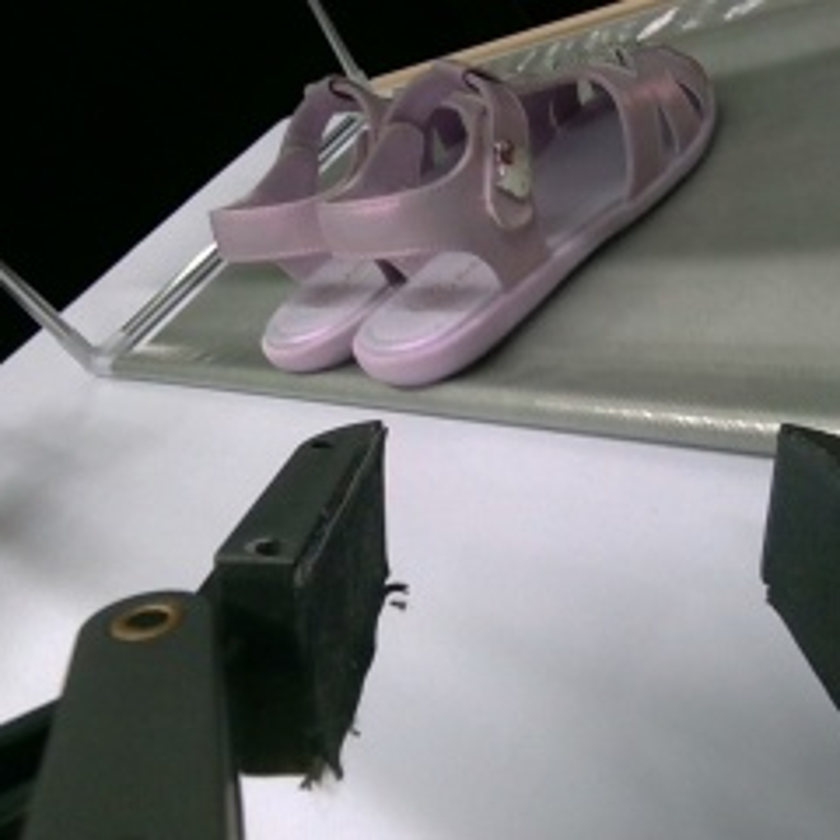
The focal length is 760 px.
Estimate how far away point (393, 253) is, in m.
0.21
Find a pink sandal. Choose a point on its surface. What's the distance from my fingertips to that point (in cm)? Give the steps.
Where the fingertips would meet: at (562, 478), depth ~ 11.2 cm
Pink sandal: at (582, 134), depth ~ 30.2 cm
Ahead = object depth - fingertip depth = 30.2 - 11.2 = 19.0 cm
Right of the fingertips ~ 2.3 cm
Down from the fingertips ~ -12.3 cm
Distance = sqrt(ahead**2 + right**2 + down**2) = sqrt(19.0**2 + 2.3**2 + (-12.3)**2) = 22.8 cm
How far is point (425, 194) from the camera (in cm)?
20.6
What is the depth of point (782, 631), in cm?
14.3
